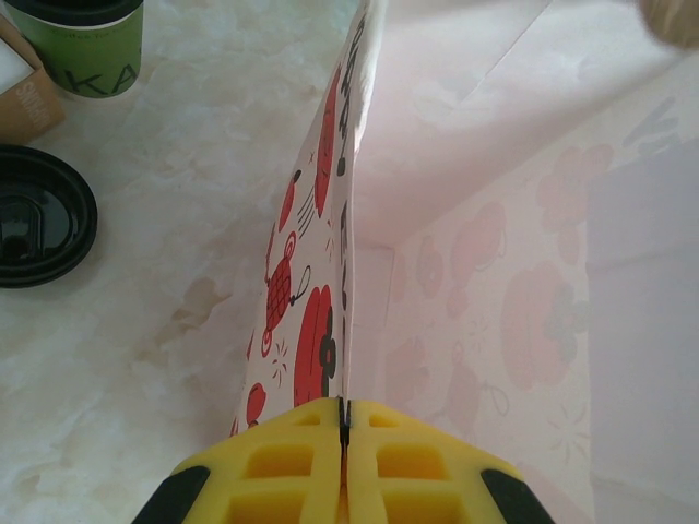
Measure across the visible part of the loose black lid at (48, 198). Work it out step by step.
Actual size ≈ 8.4 cm
Opposite edges: (48, 154), (48, 281)
Apparent size = 281 - 154 = 127 px
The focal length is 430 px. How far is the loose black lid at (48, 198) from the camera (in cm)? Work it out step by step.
Distance = focal length · actual size / apparent size = 430 · 8.4 / 127 = 28.4 cm
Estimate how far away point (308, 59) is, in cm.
40.6
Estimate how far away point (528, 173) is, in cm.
23.9
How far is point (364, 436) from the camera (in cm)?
7.4
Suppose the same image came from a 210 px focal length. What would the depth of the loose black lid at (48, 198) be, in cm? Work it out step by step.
Distance = focal length · actual size / apparent size = 210 · 8.4 / 127 = 13.9 cm
